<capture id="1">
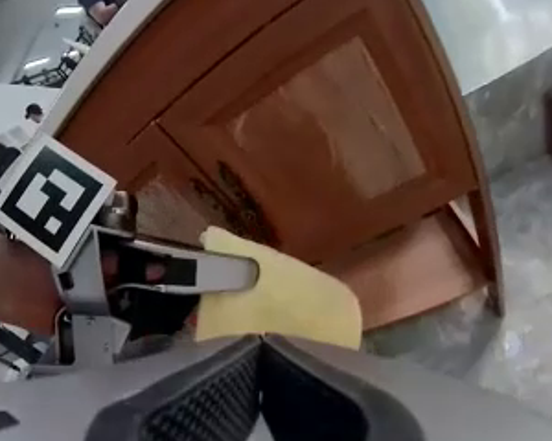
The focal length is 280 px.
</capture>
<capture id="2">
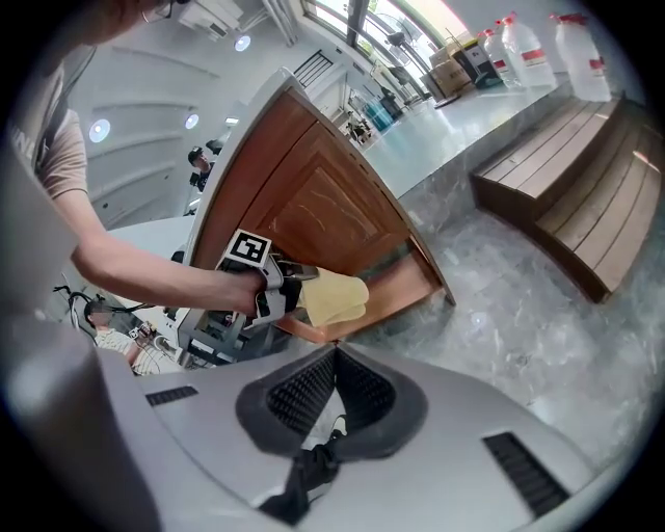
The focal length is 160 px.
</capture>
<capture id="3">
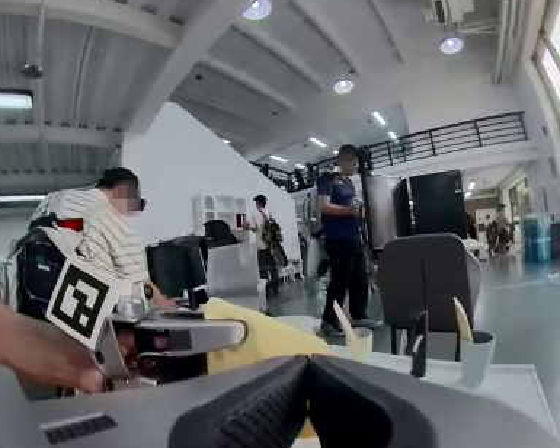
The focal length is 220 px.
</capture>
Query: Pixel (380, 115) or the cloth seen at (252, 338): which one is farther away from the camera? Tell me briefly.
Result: Probably pixel (380, 115).
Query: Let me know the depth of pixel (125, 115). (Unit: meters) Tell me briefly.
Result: 2.364 m.
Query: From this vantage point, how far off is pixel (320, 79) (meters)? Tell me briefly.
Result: About 6.222 m from the camera.
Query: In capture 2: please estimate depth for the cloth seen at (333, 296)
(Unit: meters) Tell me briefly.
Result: 0.340 m.
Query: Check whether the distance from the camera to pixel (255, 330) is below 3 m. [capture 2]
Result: Yes
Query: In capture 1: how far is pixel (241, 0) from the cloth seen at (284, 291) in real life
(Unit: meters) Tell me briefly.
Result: About 0.257 m, straight-line.
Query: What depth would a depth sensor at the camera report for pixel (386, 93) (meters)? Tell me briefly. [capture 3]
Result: Roughly 5.550 m from the viewpoint.
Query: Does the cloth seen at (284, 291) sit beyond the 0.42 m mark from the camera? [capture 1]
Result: No
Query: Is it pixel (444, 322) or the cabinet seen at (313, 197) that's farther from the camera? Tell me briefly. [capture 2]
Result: I think pixel (444, 322).
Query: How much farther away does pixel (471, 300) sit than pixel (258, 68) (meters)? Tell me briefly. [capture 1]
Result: by 0.319 m
